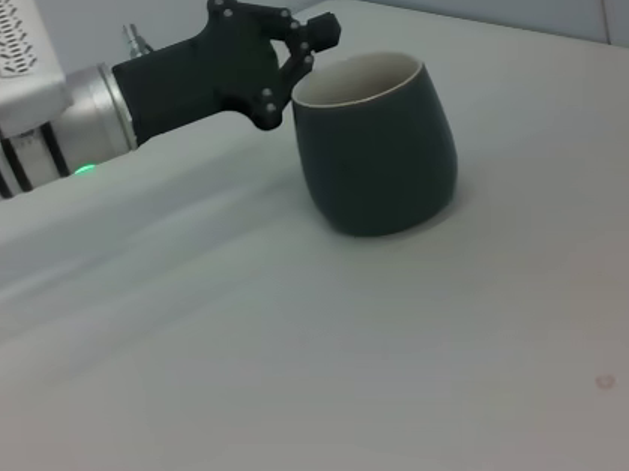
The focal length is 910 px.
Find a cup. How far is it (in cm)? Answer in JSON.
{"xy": [379, 150], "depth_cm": 50.6}
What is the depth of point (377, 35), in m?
0.86
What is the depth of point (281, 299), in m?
0.50
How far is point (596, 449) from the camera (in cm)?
35.0
